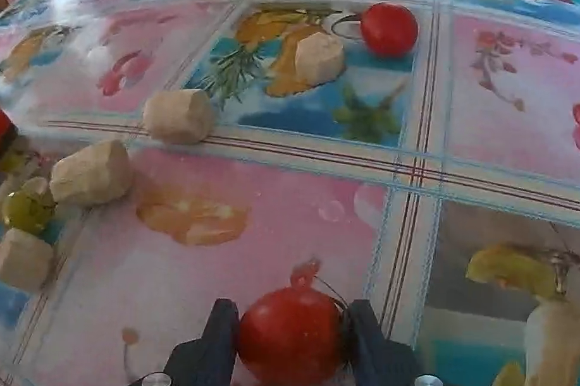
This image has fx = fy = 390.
Q1. If you numbered the green grape-like fruit seen at 26,210 and the red tomato seen at 290,338 from right to left, which would get number 1: the green grape-like fruit seen at 26,210 or the red tomato seen at 290,338?
A1. the red tomato

Q2. Under the convention that brightness falls off with distance from the lens in a depth image, which object shows up more dimly, the green grape-like fruit seen at 26,210 or the red tomato seen at 290,338?
A2. the green grape-like fruit

Q3. If a tool must reach the red tomato seen at 290,338 from the side facing the green grape-like fruit seen at 26,210, is that left or right, from the camera's view?
A3. left

Q4. Suppose the lens is sharp at the distance of the red tomato seen at 290,338. Is the green grape-like fruit seen at 26,210 blurry from being in front of the focus or behind the focus?
A4. behind the focus

